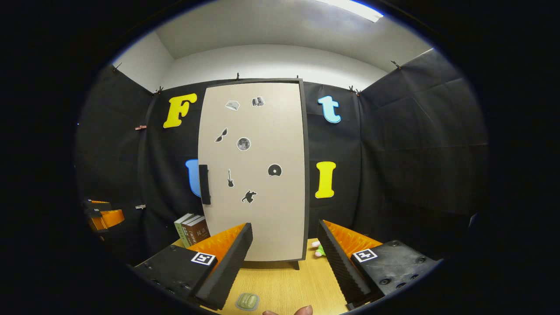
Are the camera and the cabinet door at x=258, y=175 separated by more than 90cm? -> No
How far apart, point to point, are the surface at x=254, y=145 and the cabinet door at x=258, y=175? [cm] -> 11.0cm
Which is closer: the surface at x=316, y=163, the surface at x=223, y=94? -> The surface at x=223, y=94
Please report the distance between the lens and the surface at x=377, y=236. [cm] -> 74.9cm
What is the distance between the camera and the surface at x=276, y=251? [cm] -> 44.4cm
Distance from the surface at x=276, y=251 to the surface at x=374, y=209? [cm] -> 86.2cm
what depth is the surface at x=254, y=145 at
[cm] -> 44.8cm
